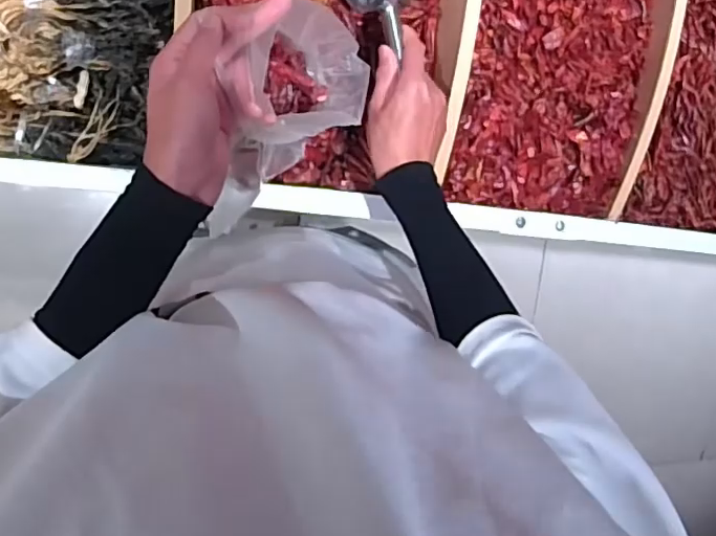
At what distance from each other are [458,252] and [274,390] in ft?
0.840

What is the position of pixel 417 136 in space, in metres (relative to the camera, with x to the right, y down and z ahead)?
(0.053, -0.111, 0.547)

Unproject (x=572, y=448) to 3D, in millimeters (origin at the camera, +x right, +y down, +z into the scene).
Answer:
(136, 111, 374)

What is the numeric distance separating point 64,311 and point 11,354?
0.050 m

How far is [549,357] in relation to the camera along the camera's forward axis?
46.2cm

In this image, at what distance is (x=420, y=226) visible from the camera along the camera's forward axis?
0.545m

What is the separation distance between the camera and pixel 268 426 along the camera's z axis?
0.980 feet

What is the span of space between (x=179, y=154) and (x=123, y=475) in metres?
0.190

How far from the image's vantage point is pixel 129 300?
15.79 inches

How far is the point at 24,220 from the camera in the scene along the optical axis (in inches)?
56.11

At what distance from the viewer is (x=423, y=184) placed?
0.555 metres

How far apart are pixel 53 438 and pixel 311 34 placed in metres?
0.339

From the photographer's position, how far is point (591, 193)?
28.11 inches

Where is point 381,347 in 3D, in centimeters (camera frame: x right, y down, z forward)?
(1.6, 5.1, 42.1)

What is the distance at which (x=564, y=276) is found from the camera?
67.95 inches

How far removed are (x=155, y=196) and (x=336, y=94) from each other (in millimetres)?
192

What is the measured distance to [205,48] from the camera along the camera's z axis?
0.378m
